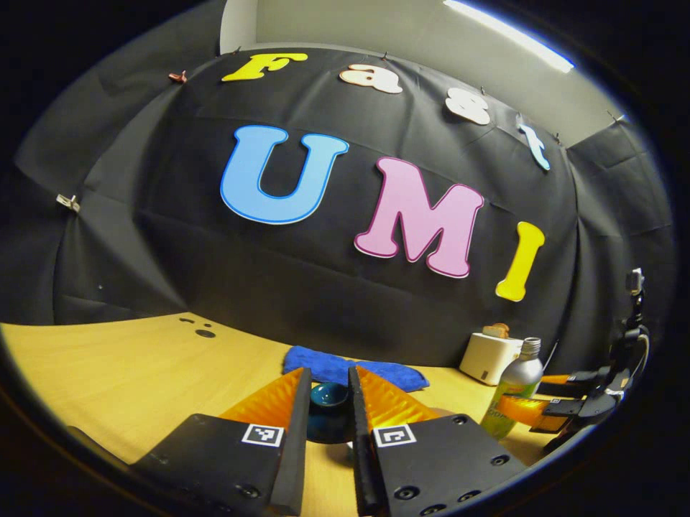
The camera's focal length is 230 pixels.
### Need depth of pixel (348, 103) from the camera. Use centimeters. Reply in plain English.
Looking through the camera, pixel (348, 103) is about 68.8 cm away.

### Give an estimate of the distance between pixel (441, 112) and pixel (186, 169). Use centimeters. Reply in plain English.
Measured in 3D, the distance from pixel (441, 112) to pixel (186, 169) is 101.8 cm.

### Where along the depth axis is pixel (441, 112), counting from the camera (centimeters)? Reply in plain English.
In this image, the depth of pixel (441, 112) is roughly 74.0 cm.

